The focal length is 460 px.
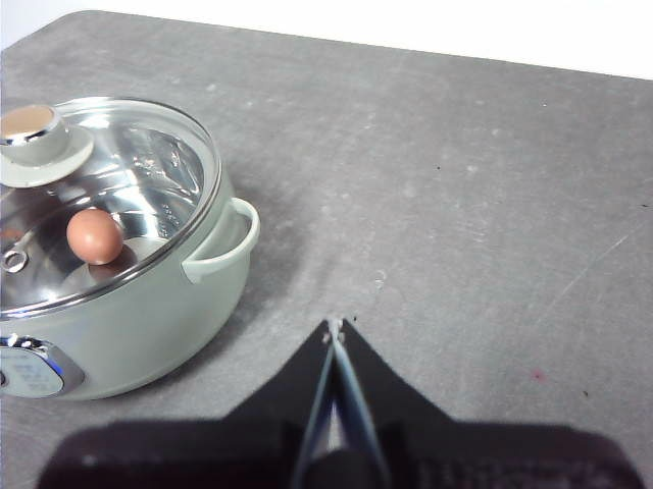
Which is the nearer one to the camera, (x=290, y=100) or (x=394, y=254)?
(x=394, y=254)

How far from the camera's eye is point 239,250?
1.054 feet

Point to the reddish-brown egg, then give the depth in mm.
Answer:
(95, 234), 384 mm

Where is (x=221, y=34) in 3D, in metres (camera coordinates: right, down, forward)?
(-0.202, -0.375, 0.827)

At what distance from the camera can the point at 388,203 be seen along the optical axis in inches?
20.56

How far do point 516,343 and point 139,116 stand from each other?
38.7 centimetres

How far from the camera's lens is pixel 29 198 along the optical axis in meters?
0.406

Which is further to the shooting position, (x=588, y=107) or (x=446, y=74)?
(x=446, y=74)

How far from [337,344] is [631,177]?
0.549 meters

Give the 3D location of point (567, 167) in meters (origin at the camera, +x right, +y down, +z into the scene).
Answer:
(0.276, -0.090, 0.548)

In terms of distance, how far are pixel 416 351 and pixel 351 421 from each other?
1.040ft

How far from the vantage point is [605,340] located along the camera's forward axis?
0.398 metres

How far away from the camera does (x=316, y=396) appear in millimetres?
89

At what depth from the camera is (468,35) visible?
2.345ft

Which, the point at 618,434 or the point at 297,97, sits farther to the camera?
the point at 297,97

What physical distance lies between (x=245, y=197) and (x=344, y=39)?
0.405m

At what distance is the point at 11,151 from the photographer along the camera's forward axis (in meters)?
0.300

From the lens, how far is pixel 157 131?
1.355ft
